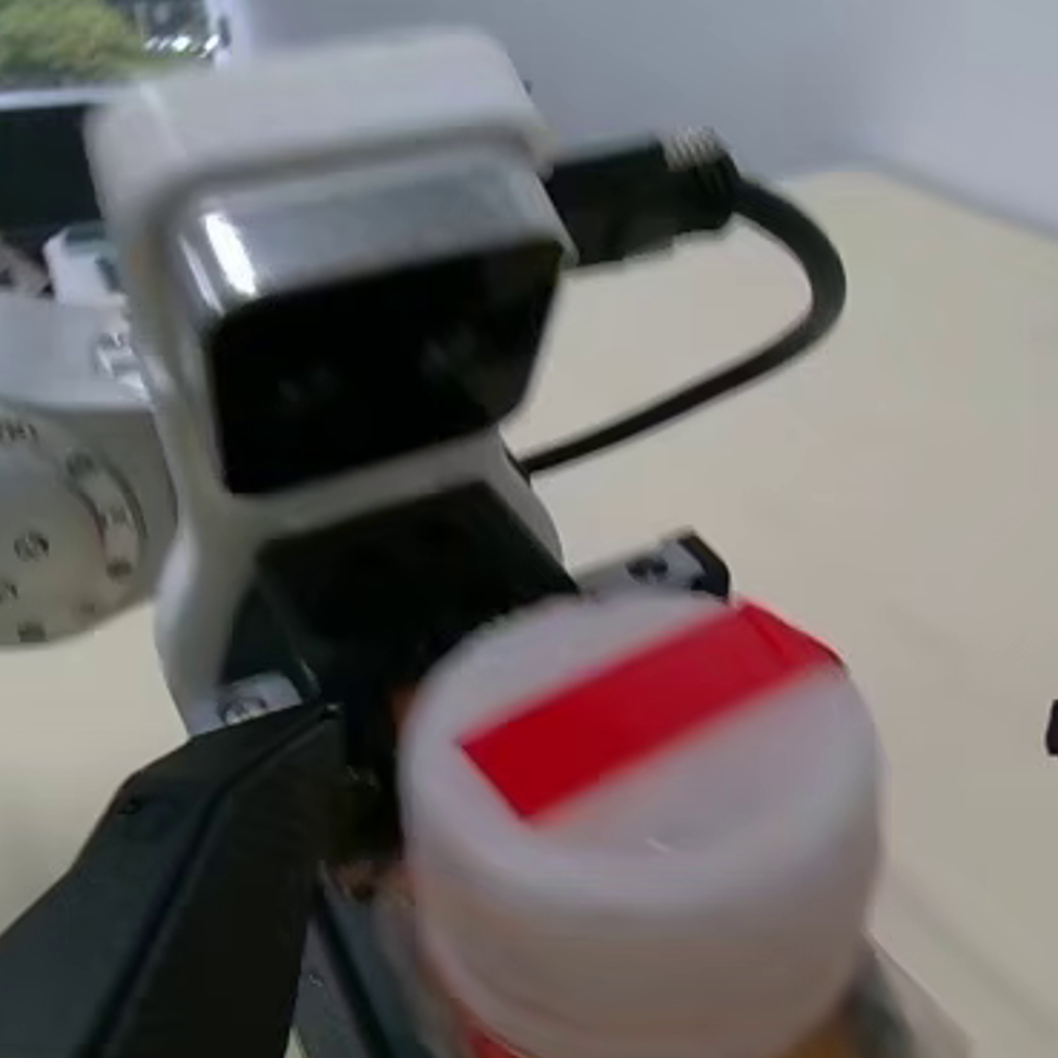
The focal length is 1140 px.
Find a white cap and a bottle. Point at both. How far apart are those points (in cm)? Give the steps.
White cap: at (660, 930), depth ≈ 8.8 cm
Bottle: at (692, 772), depth ≈ 9.6 cm
Difference in the image plane ≈ 1.2 cm
Depth difference = 9.6 - 8.8 = 0.8 cm
Total distance = √(difference in the image plane² + depth difference²) = √(1.2² + 0.8²) = 1.4 cm
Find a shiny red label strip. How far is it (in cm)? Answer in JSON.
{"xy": [594, 729], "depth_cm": 9.8}
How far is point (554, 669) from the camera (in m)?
0.104
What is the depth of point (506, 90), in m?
0.126
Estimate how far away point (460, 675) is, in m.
0.107
